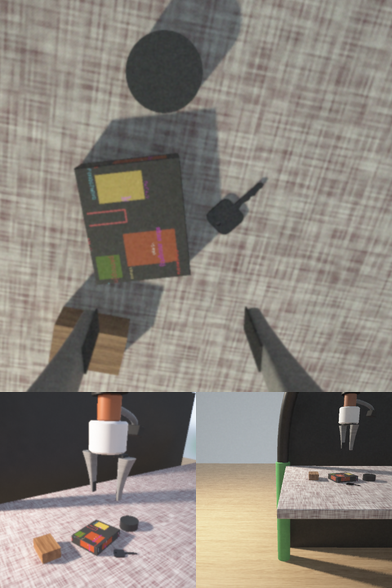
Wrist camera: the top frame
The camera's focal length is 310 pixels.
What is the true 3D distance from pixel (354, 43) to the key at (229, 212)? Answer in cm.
About 16.1 cm
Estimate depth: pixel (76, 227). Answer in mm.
About 270 mm
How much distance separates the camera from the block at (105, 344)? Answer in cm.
About 27.4 cm
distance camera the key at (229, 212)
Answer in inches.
About 10.9 in
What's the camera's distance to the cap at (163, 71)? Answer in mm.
About 222 mm
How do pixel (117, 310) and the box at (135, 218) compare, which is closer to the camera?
The box at (135, 218)
